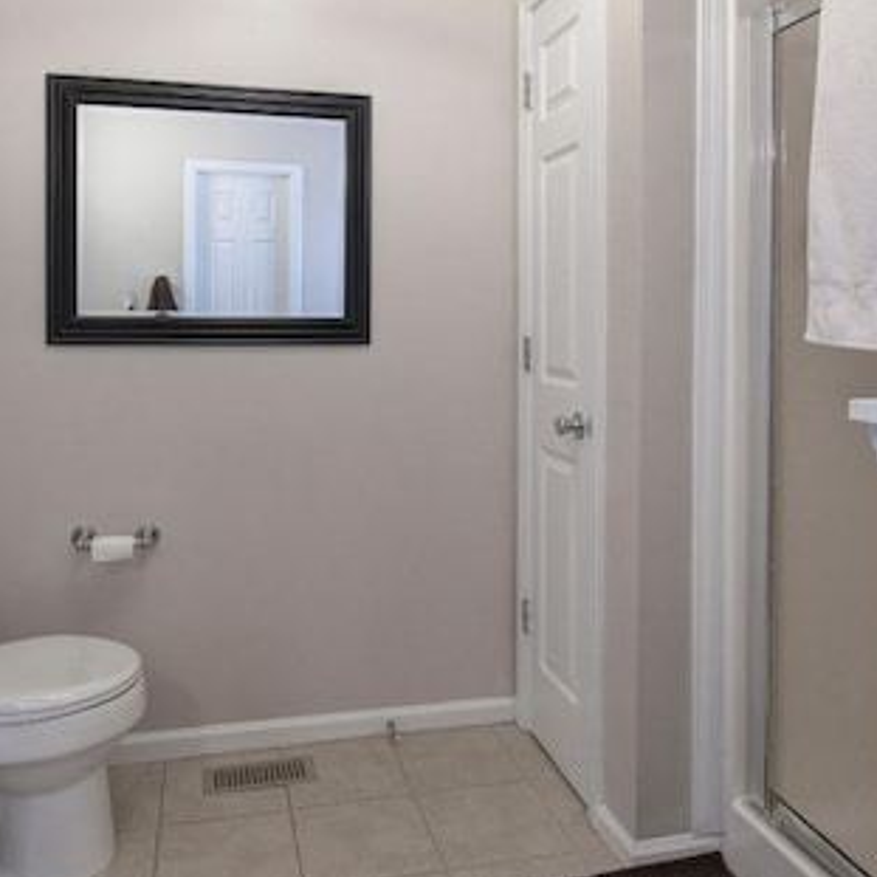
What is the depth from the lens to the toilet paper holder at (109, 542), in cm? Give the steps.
Edges: (69, 542), (161, 540)
Real span across the line of sight ≈ 24.3 cm
Apparent span = √((161 − 69)² + (542 − 540)²) = 92 px
Focal length ≈ 800 px
Depth = focal length × real span ÷ apparent span = 800 × 24.3 ÷ 92 = 211.3 cm
